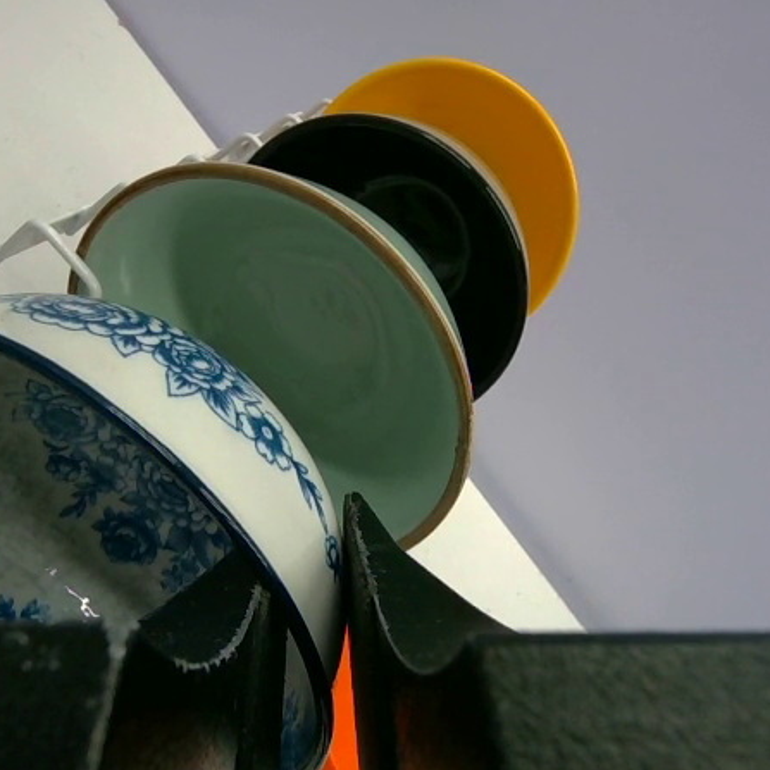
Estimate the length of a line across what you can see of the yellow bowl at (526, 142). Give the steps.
Physical size: about 10.7 cm
Opposite edges: (391, 66), (574, 246)
Size in the image = sqrt((574 - 391)^2 + (246 - 66)^2) = 257 px
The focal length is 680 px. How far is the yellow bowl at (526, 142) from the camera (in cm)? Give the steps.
Distance = focal length * physical size / size in the image = 680 * 10.7 / 257 = 28.3 cm
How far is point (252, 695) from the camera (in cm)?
6.7
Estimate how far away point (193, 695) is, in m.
0.048
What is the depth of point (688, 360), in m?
0.607
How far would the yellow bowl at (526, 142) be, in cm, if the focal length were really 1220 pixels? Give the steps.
Distance = focal length * physical size / size in the image = 1220 * 10.7 / 257 = 50.8 cm
